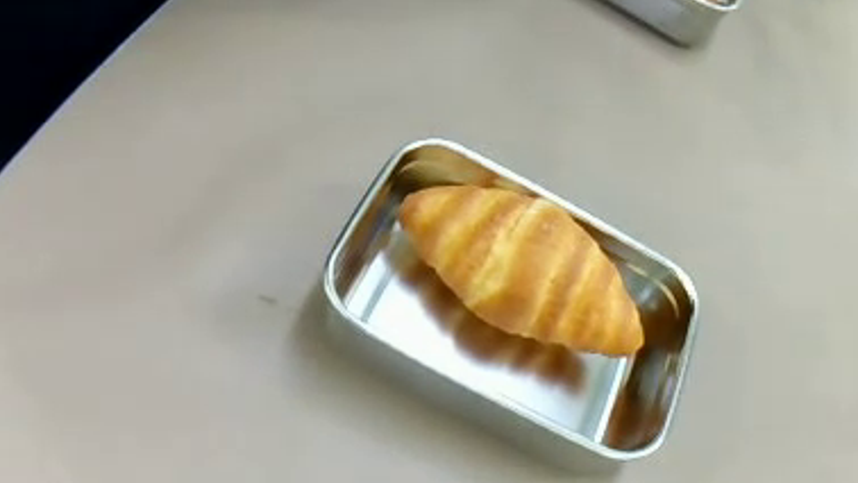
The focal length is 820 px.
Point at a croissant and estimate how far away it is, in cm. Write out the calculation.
Position in the image: (525, 268)
Edge pixels: (410, 237), (625, 291)
Apparent size = √((625 − 410)² + (291 − 237)²) = 222 px
Real size ≈ 11.9 cm
Depth = focal length × real size ÷ apparent size = 820 × 11.9 ÷ 222 = 44.0 cm
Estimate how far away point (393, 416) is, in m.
0.413
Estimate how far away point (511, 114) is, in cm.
54.2
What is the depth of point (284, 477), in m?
0.380
